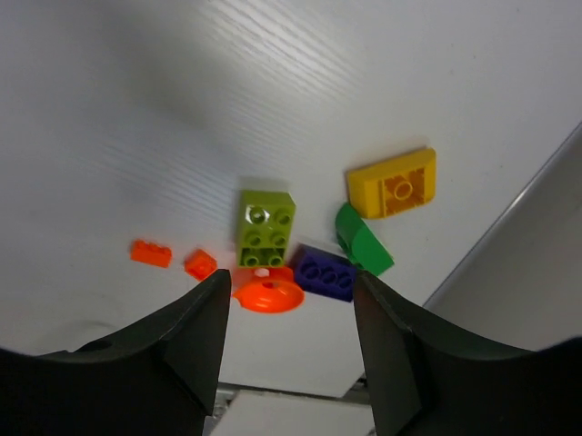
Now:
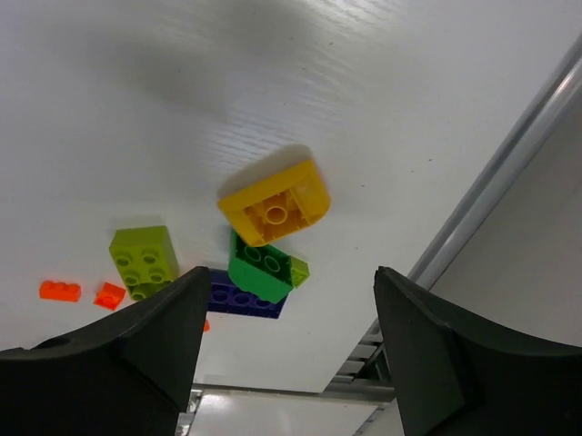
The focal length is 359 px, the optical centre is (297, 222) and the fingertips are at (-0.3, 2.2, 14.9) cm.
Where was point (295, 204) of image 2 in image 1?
[422, 183]
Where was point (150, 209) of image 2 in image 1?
[280, 174]
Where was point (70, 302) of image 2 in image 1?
[159, 267]
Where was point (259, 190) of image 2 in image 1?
[395, 165]
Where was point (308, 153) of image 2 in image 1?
[427, 143]
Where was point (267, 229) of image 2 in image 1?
[391, 203]
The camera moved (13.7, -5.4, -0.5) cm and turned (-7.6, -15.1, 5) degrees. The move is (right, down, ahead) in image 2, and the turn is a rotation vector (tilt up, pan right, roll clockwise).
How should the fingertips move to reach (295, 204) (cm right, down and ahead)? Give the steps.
Same point in image 1: (422, 183)
Lens distortion: small
Without the rotation = (422, 183) rotated by (7.6, 15.1, -5) degrees = (540, 107)
Parallax in x = 540 - 295 = 245 px
Pixels from centre = 540 - 297 = 243 px
Depth = (focal length * move right - pixels from centre * move ahead) / parallax = (359 * 13.7 - 243 * (-0.5)) / 245 = (4918.3 - (-121.5)) / 245 = 5039.8 / 245 = 20.6 cm
Right of the camera = (x - centre x) * depth / focal length = (295 - 297) * 20.6 / 359 = -0.1 cm
Down from the camera = (y - centre y) * depth / focal length = (204 - 222) * 20.6 / 359 = -1.0 cm
Offset = (right, down, depth) - fingertips = (-0.1, -1.0, 20.6) - (-0.3, 2.2, 14.9) = (0.2, -3.2, 5.7) cm
If I closed now, would that point be between the fingertips? no
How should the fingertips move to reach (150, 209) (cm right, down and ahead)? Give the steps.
Same point in image 1: (280, 174)
Lens distortion: small
Without the rotation = (280, 174) rotated by (7.6, 15.1, -5) degrees = (370, 120)
Parallax in x = 370 - 150 = 220 px
Pixels from centre = 370 - 297 = 73 px
Depth = (focal length * move right - pixels from centre * move ahead) / parallax = (359 * 13.7 - 73 * (-0.5)) / 220 = (4918.3 - (-36.5)) / 220 = 4954.8 / 220 = 22.5 cm
Right of the camera = (x - centre x) * depth / focal length = (150 - 297) * 22.5 / 359 = -9.2 cm
Down from the camera = (y - centre y) * depth / focal length = (209 - 222) * 22.5 / 359 = -0.8 cm
Offset = (right, down, depth) - fingertips = (-9.2, -0.8, 22.5) - (-0.3, 2.2, 14.9) = (-8.9, -3.0, 7.6) cm
If I closed now, would that point be between the fingertips? no
